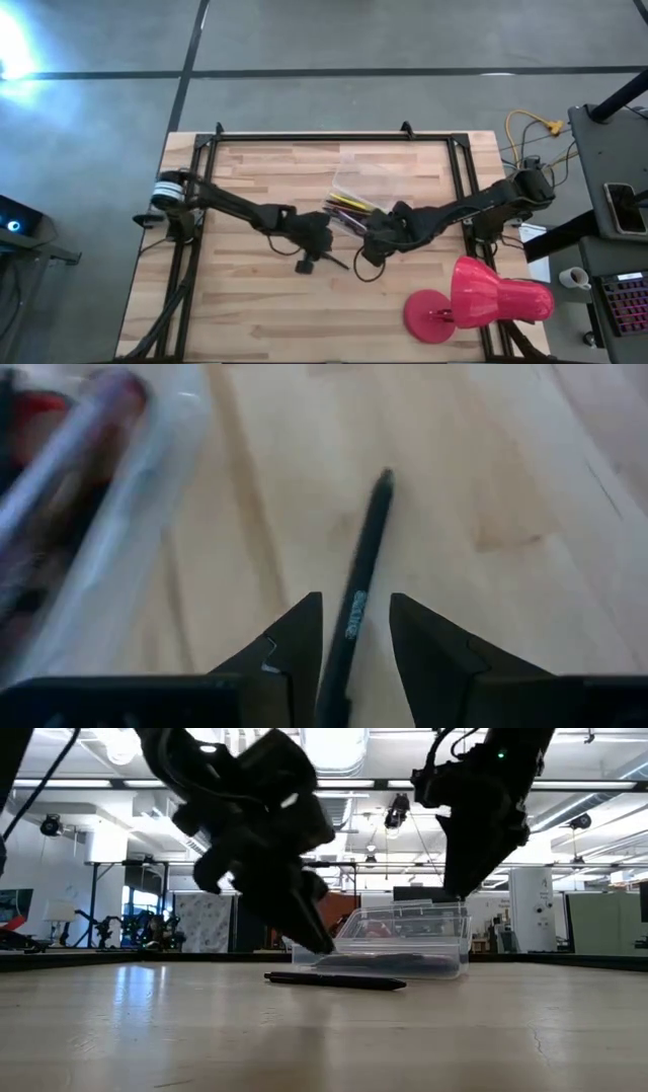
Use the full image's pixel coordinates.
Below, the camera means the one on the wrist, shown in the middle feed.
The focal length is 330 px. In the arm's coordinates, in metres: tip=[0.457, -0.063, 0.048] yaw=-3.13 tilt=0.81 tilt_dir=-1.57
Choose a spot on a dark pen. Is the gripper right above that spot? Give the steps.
Dark pen: pixel (370, 537)
Going straight down, the gripper lands at: (351, 628)
Error right in the image ~ 0.010 m
Error up in the image ~ 0.040 m
Image right, in the arm's axes = (cos(yaw), sin(yaw)) = (cos(-3.13), sin(-3.13)) = (-1.000, -0.012)
Image up, in the arm's axes = (-sin(yaw), cos(yaw)) = (0.012, -1.000)
Move = error right * image right + error up * image up = 0.010 * (-1.000, -0.012) + 0.040 * (0.012, -1.000) = (-0.010, -0.040) m
Target = tip + move = (0.457, -0.063) + (-0.010, -0.040) = (0.447, -0.103) m
Length of the move = sqrt((-0.010)**2 + (-0.040)**2) = 0.041 m
Lined up (within 0.02 m)? 0.041 >= 0.02, so no
